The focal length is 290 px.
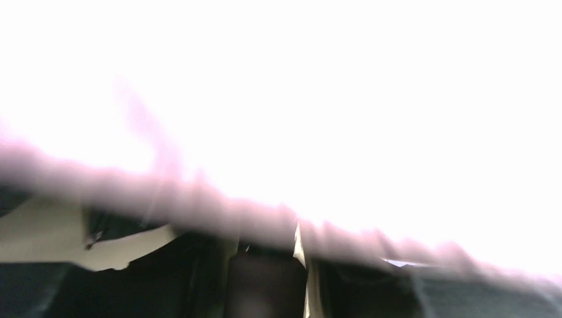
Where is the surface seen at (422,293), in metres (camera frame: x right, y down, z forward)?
(0.015, 0.015, 0.031)

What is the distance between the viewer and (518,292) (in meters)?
0.031

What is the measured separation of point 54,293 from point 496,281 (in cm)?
5.0

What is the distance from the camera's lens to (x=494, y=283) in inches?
1.27

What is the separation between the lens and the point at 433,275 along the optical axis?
33 mm

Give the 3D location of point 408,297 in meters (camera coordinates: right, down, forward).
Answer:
(0.014, 0.016, 0.032)

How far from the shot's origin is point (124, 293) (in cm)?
4.4

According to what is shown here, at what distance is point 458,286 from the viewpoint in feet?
0.104

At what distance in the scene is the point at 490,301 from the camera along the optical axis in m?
0.030

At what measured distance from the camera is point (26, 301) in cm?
3.0

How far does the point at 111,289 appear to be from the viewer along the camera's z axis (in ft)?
0.138

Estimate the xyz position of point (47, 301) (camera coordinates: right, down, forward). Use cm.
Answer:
(-2.6, 1.5, 3.1)

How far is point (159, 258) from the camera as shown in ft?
0.251
